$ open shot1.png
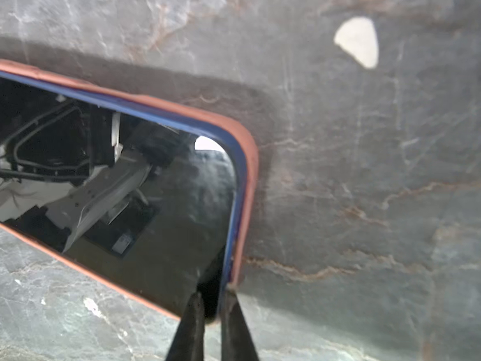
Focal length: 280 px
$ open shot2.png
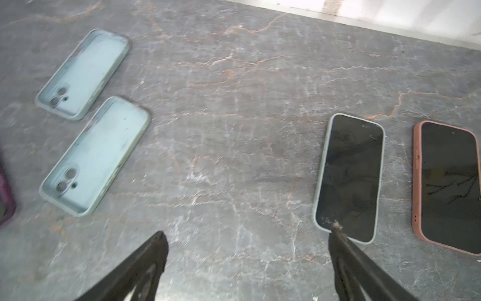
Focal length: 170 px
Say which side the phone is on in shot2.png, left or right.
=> Right
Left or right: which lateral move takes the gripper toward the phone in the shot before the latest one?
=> Left
